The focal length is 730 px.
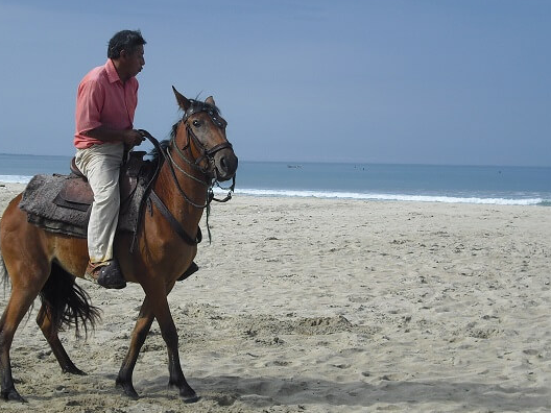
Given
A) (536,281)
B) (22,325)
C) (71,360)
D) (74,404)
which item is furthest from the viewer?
(536,281)

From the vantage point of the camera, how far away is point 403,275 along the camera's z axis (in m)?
10.4

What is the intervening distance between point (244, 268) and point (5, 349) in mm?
5962

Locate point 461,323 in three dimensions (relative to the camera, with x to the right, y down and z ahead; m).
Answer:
(1.93, 1.22, 7.72)

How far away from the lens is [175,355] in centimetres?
529

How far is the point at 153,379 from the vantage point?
5.74 m

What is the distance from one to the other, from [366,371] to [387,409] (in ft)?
2.98

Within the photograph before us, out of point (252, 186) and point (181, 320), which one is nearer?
point (181, 320)

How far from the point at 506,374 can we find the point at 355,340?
1.47 m

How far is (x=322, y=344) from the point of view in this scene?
6.82 m

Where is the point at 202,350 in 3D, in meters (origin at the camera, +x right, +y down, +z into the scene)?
(-0.65, 1.30, 6.55)

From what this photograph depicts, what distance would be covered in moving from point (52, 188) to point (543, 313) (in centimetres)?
558

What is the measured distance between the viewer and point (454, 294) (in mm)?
9217

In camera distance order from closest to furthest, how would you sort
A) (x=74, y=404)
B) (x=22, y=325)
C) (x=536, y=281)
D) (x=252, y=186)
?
(x=74, y=404) → (x=22, y=325) → (x=536, y=281) → (x=252, y=186)

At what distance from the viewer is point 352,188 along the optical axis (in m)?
51.3

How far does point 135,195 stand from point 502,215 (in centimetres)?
1772

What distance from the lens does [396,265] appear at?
36.9 feet

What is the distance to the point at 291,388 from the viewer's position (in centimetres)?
550

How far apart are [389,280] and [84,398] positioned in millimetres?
5772

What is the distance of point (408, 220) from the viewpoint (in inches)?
727

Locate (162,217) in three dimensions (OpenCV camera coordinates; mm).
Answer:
(-806, 78, 5157)

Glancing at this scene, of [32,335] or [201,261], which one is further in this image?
[201,261]
